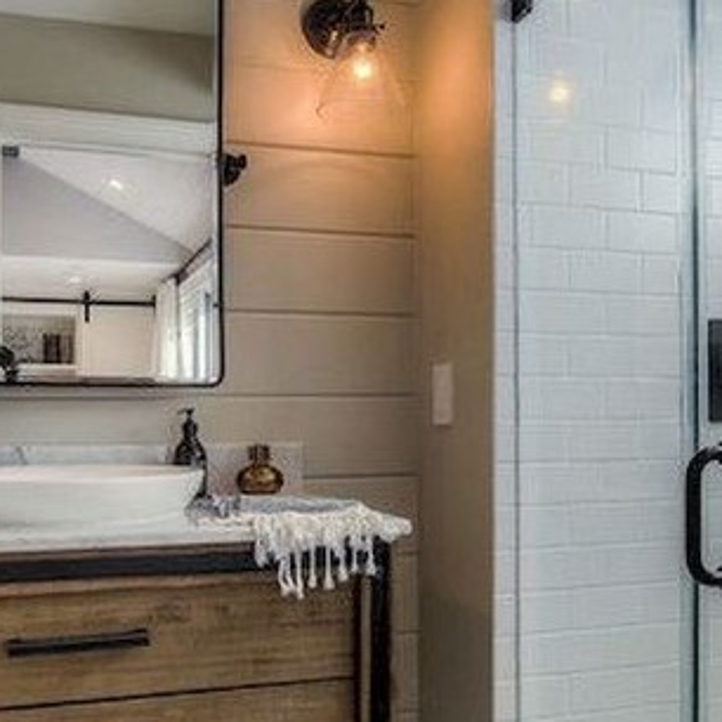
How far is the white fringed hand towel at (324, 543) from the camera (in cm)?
147.6
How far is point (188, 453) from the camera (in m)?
1.976
